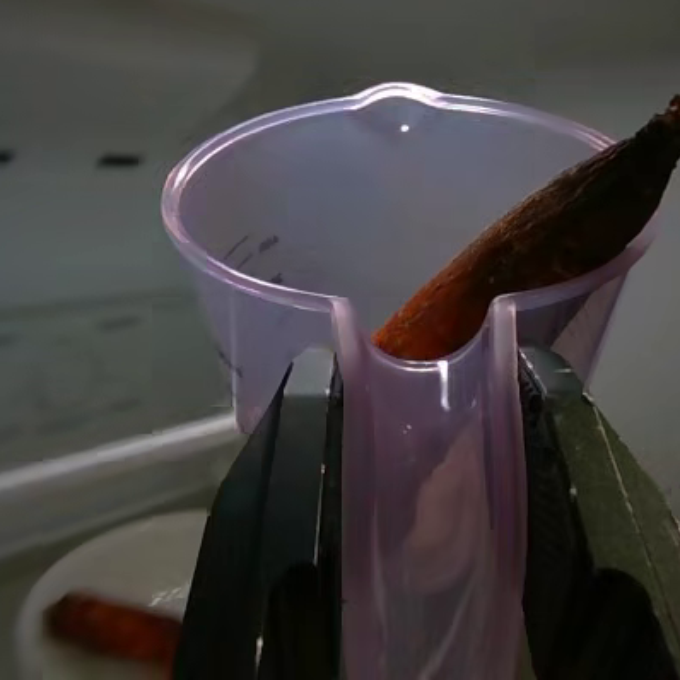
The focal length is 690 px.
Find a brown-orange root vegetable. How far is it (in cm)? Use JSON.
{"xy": [542, 245], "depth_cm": 11.1}
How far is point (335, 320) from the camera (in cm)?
9.8
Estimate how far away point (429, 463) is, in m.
0.10
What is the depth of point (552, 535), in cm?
7.2
